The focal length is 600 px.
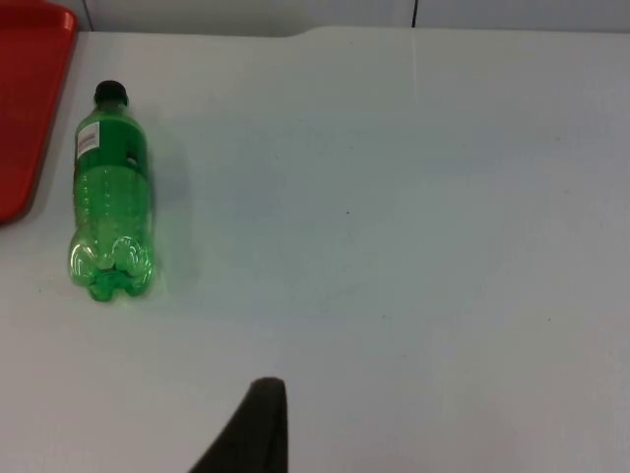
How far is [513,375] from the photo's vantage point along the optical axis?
1.412 ft

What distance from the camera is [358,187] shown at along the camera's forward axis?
0.552 meters

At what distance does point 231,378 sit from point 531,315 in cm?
23.1

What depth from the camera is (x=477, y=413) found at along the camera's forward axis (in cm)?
41.2

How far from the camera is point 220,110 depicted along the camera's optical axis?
0.622 meters

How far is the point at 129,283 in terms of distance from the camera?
0.452m

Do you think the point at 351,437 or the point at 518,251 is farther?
the point at 518,251

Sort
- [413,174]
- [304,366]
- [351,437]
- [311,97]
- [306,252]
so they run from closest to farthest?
[351,437] < [304,366] < [306,252] < [413,174] < [311,97]

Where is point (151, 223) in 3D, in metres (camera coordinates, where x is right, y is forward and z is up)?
(-0.141, 0.522, 0.027)

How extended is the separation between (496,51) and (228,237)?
39.9 centimetres

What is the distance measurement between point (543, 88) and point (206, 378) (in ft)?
1.555

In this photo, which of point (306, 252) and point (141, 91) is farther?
point (141, 91)

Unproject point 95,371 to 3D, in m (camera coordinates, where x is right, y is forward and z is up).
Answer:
(-0.155, 0.431, -0.084)

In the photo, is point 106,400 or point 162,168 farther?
point 162,168

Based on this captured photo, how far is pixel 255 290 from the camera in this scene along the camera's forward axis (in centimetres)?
47.7

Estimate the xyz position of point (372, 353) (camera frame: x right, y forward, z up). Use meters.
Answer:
(0.043, 0.441, -0.073)

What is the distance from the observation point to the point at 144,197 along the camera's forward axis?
1.601ft

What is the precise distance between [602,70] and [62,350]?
2.022 ft

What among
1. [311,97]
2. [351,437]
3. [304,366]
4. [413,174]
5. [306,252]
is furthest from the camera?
[311,97]

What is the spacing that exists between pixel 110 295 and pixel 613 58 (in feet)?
1.967

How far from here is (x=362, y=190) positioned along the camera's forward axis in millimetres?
549

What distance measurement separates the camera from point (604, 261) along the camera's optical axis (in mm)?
498

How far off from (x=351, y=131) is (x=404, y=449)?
0.326 metres
